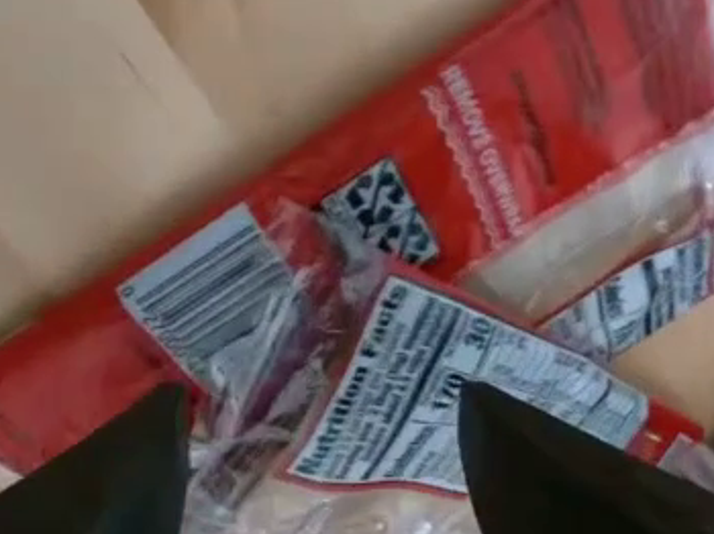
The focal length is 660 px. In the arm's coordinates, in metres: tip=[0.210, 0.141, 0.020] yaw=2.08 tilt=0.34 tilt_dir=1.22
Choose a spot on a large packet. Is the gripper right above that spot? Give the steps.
Large packet: at (615, 37)
Where the gripper would land: (285, 291)
Offset right in the image: about 0.067 m
Offset up in the image: about 0.045 m
Image right, in the arm's axes = (cos(yaw), sin(yaw)) = (cos(2.08), sin(2.08)) = (-0.487, 0.873)
Image up, in the arm's axes = (-sin(yaw), cos(yaw)) = (-0.873, -0.487)
Move = offset right * image right + offset up * image up = 0.067 * (-0.487, 0.873) + 0.045 * (-0.873, -0.487) = (-0.072, 0.037) m
New position = tip + move = (0.210, 0.141) + (-0.072, 0.037) = (0.138, 0.178) m
Distance to move = sqrt((-0.072)^2 + 0.037^2) = 0.081 m
Lined up (within 0.02 m)? 0.081 >= 0.02, so no
